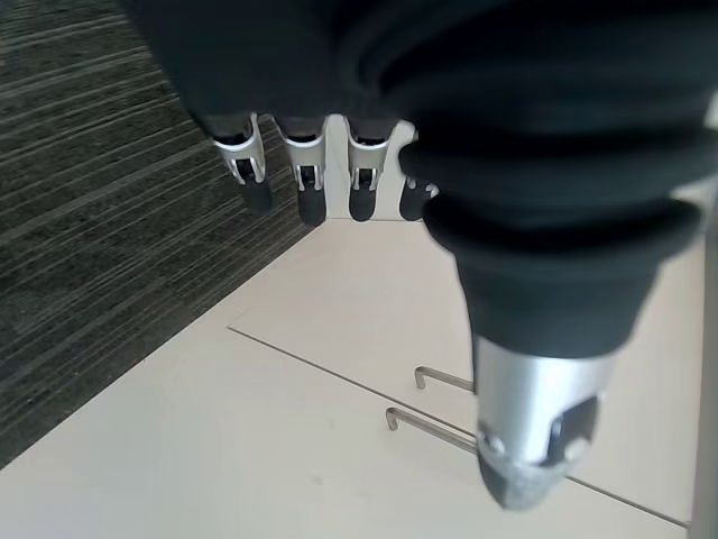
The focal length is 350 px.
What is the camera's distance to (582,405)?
5.9 centimetres

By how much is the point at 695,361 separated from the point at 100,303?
2.466 feet

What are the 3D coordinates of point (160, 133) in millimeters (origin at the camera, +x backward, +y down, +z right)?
(-567, -254, -330)

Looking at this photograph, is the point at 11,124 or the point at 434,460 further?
the point at 11,124

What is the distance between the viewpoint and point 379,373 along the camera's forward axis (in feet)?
1.394

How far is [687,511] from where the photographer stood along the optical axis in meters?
0.232

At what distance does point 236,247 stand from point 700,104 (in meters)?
0.727

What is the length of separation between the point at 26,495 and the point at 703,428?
0.735m

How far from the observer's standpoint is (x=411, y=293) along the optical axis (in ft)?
1.760

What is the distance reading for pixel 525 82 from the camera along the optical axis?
0.043m

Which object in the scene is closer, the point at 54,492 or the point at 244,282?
the point at 54,492

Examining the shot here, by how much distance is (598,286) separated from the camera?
4.4 centimetres

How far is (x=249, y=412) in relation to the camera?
0.438 metres

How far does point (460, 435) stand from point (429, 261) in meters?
0.328

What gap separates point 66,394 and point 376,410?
1.590ft

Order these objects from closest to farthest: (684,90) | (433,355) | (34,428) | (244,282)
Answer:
(684,90), (433,355), (34,428), (244,282)

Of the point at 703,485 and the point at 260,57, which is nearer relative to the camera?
the point at 260,57

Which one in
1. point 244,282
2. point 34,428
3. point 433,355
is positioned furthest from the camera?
point 244,282

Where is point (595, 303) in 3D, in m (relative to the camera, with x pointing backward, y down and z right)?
(-0.046, 0.002, 0.031)

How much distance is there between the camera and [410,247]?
0.649m

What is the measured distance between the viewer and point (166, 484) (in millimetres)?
390

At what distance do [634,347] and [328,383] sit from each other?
1.104ft

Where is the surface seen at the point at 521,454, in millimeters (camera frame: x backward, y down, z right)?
(-66, 31, 30)
